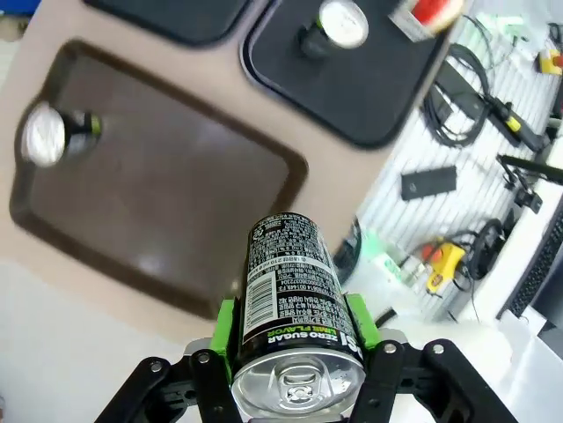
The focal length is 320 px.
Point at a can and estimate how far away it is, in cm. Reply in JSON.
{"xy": [300, 352], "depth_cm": 9.5}
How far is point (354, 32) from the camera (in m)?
0.296
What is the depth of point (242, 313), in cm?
12.5
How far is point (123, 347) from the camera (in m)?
0.493
